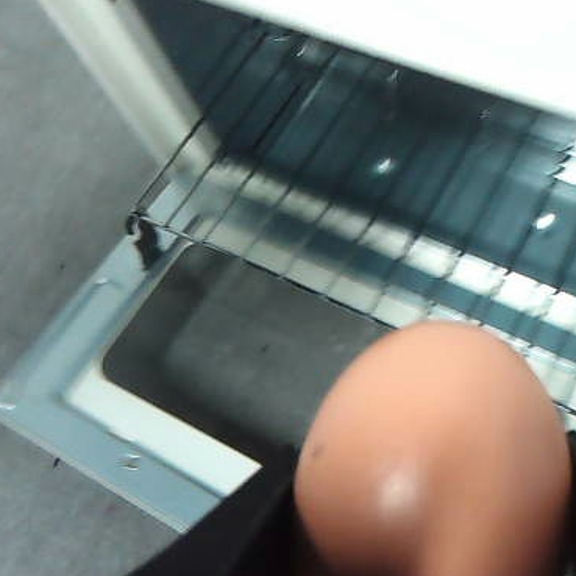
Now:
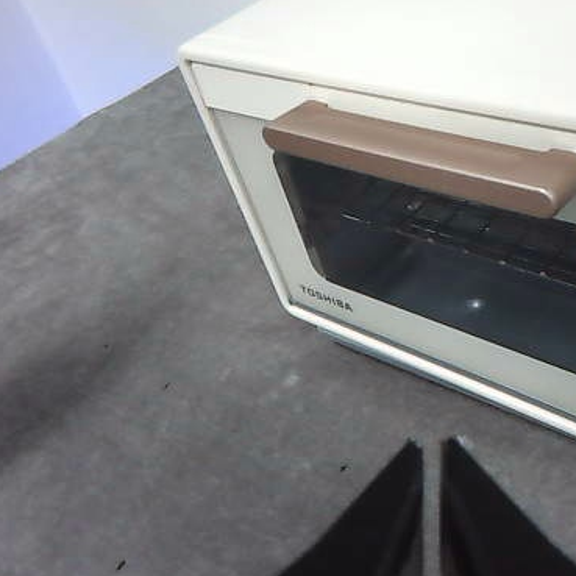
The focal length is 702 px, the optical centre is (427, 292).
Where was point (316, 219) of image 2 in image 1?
[194, 99]
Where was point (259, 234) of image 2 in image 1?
[131, 116]
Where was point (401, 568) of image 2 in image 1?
on the gripper
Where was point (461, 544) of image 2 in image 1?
on the gripper
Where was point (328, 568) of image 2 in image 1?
on the gripper
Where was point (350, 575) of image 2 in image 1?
on the gripper
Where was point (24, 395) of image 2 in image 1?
out of view
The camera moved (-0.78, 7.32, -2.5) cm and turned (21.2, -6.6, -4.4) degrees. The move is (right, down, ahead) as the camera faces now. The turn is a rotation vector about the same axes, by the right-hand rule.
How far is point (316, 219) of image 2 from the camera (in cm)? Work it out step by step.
Match in image 1: (194, 99)
Lens distortion: small
Corrected for the turn = (194, 99) rotated by (-21.2, 6.6, 4.4) degrees = (292, 352)
Parallax in y = 352 − 219 = 133 px
Pixels from centre = 352 − 292 = 60 px
Depth = (focal length × move down − pixels from centre × move ahead) / parallax = (702 × 7.32 − 60 × (-2.5)) / 133 = (5138.64 − (-150)) / 133 = 5288.64 / 133 = 39.8 cm
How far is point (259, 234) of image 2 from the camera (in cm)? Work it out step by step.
Match in image 1: (131, 116)
Lens distortion: small
Corrected for the turn = (131, 116) rotated by (-21.2, 6.6, 4.4) degrees = (233, 364)
Parallax in y = 364 − 234 = 130 px
Pixels from centre = 364 − 292 = 72 px
Depth = (focal length × move down − pixels from centre × move ahead) / parallax = (702 × 7.32 − 72 × (-2.5)) / 130 = (5138.64 − (-180)) / 130 = 5318.64 / 130 = 40.9 cm
